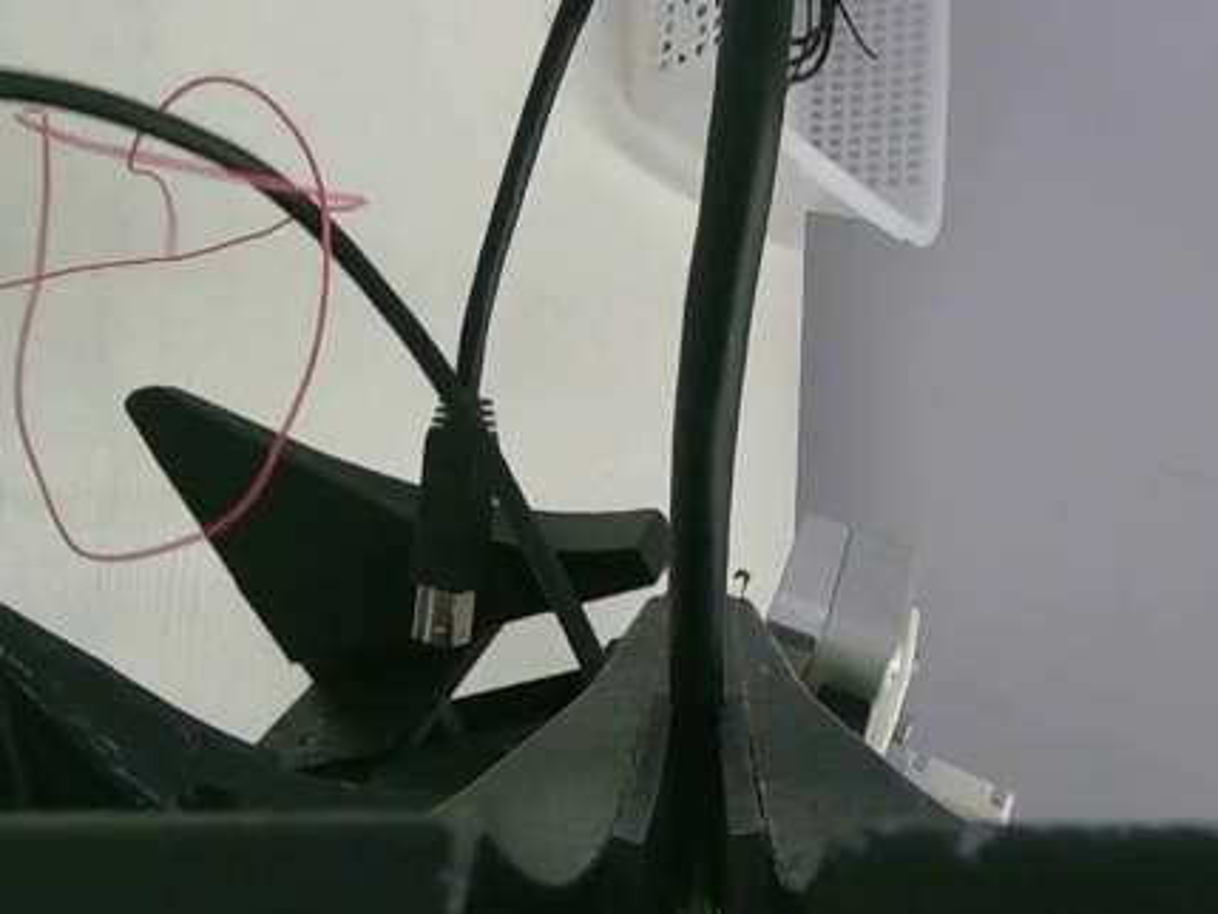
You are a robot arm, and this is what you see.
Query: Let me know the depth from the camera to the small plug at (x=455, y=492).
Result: 24.0cm.
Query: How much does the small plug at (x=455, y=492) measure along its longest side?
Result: 5.0cm.
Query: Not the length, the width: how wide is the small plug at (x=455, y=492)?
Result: 1.5cm.
